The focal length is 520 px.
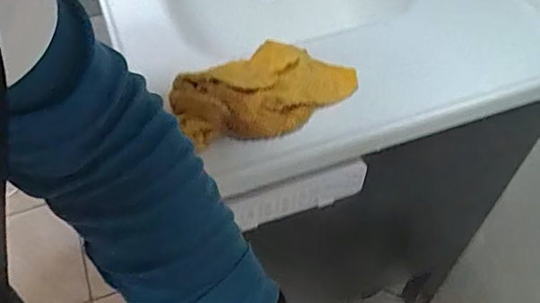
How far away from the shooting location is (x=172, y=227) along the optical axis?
279mm

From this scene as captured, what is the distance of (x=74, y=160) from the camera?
26.1 centimetres

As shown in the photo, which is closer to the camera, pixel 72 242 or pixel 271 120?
pixel 271 120

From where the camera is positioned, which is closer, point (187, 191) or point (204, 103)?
point (187, 191)

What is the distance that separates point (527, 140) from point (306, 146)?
320 mm

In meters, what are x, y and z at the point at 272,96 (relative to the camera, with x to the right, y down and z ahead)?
(0.002, -0.052, 0.490)

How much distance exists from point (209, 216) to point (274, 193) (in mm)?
240

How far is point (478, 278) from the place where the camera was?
1001 millimetres

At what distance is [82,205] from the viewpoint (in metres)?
0.282

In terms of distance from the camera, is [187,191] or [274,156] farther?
[274,156]

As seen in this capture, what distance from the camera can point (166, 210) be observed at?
10.85 inches

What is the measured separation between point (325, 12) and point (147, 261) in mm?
825

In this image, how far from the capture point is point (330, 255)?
1.091 metres

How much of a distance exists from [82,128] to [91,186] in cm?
3.4

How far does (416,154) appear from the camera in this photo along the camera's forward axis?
2.276 ft

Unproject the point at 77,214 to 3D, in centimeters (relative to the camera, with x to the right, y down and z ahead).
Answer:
(-10.6, 3.5, 28.8)

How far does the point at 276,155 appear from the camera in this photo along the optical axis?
49.6 cm

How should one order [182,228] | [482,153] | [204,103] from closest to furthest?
[182,228]
[204,103]
[482,153]

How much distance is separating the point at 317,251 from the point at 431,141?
19.92 inches

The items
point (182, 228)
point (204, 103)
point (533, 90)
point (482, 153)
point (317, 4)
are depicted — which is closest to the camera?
point (182, 228)

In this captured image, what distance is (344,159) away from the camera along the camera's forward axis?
1.725 feet

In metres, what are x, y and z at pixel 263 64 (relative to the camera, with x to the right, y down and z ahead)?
(-0.006, -0.083, 0.500)

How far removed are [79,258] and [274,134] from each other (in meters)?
0.937
